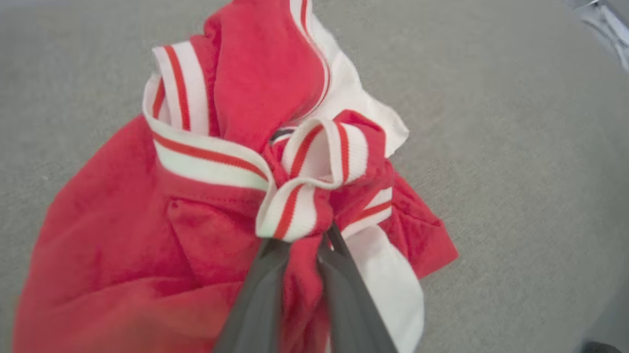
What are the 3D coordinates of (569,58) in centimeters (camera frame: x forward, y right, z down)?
(30.5, 30.6, -14.2)

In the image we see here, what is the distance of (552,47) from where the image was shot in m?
0.303

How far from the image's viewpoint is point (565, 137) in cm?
25.3

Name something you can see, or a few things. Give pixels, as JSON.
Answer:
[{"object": "ribbed striped band", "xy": [208, 159]}]

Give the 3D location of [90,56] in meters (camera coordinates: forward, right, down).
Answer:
(0.189, -0.169, -0.091)

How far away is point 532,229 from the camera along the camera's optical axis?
211mm

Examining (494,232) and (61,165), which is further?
(494,232)

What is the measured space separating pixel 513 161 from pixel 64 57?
37.0cm

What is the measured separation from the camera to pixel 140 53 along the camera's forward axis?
19.6cm

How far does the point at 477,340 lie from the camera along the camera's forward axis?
0.176 meters

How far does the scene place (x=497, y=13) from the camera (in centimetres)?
30.2

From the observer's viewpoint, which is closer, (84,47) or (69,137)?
(69,137)

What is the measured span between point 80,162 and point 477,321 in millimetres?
279

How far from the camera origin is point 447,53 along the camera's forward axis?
0.251m

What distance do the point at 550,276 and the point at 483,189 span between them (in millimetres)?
86

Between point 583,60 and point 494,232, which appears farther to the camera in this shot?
point 583,60

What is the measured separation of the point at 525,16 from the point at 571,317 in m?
0.335

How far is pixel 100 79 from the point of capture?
182mm
